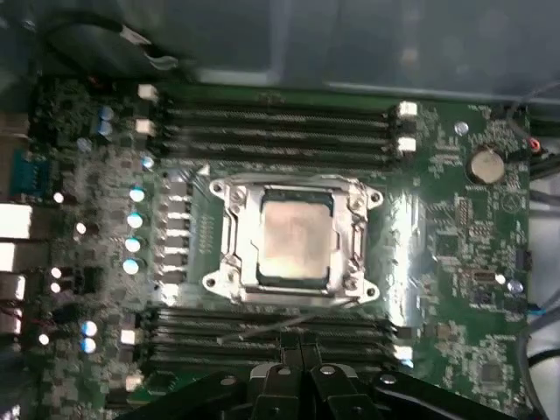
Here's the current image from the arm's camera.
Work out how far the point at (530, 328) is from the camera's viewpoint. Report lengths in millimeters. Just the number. 187
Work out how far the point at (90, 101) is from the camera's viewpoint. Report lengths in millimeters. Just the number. 208
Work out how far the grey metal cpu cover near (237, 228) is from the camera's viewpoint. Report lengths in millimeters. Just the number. 201
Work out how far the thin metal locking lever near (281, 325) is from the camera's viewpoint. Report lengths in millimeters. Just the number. 200
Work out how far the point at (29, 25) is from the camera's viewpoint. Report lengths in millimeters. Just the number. 157
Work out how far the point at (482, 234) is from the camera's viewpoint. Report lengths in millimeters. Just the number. 209
